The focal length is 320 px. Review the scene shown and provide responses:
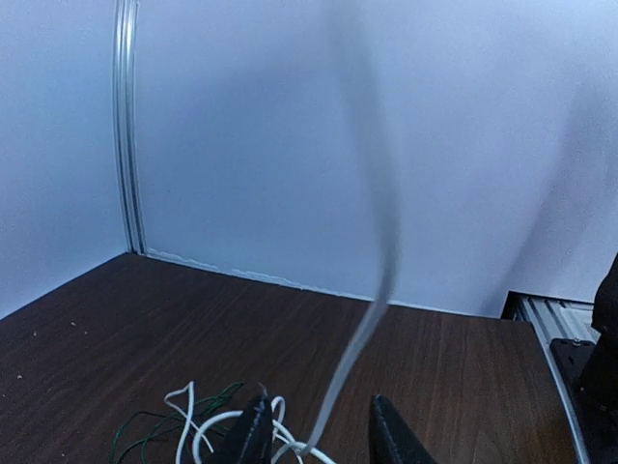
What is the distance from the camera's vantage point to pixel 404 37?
0.366 metres

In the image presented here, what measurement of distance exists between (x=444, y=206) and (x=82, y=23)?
690 mm

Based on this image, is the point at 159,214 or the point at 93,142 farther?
the point at 159,214

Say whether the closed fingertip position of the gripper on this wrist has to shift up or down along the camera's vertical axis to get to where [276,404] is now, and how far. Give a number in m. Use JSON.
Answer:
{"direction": "down", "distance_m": 0.090}

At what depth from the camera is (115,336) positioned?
1.072 ft

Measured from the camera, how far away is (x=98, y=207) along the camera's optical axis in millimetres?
524

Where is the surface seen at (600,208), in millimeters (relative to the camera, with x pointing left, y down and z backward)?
(-412, -49, -348)

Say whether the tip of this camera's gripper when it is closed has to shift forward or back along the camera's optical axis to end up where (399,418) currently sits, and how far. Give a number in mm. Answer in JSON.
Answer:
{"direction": "back", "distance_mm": 17}

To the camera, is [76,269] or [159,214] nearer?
[76,269]

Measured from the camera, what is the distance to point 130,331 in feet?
1.120

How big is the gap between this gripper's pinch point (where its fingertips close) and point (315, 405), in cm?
19.0

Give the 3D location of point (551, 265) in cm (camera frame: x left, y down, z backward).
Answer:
(-35.1, 3.5, -40.0)

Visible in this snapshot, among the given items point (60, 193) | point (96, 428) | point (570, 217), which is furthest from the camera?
point (60, 193)

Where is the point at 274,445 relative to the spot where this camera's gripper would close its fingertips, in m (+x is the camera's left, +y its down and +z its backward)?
(0.034, 0.105, -0.124)

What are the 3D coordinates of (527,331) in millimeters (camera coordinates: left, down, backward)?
(-274, 116, -352)

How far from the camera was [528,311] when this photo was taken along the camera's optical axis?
39.3cm

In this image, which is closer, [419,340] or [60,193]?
[419,340]

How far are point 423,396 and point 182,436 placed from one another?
214mm

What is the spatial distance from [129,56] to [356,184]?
0.507 meters

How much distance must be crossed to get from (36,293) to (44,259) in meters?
0.060

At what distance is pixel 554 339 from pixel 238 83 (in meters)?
0.571

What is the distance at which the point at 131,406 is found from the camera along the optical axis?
235 mm

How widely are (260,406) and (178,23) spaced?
612 millimetres

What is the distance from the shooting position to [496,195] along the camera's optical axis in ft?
1.304

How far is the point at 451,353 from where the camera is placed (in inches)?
12.78

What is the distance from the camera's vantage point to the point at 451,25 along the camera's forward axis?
340mm

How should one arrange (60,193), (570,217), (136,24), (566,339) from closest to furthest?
(566,339)
(570,217)
(60,193)
(136,24)
